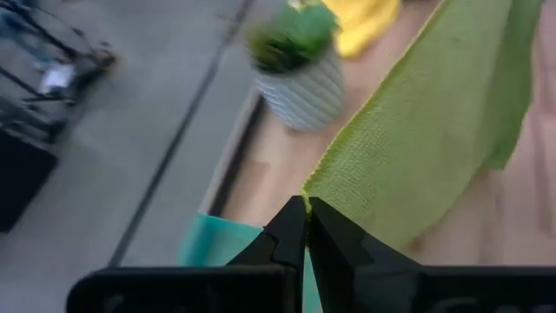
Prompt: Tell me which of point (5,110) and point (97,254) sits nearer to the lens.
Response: Point (97,254)

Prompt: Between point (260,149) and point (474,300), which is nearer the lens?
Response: Point (474,300)

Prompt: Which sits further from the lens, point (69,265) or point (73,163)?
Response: Point (73,163)

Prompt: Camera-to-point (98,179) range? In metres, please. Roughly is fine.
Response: 1.9 meters

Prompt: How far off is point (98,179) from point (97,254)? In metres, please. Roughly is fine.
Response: 0.6 meters

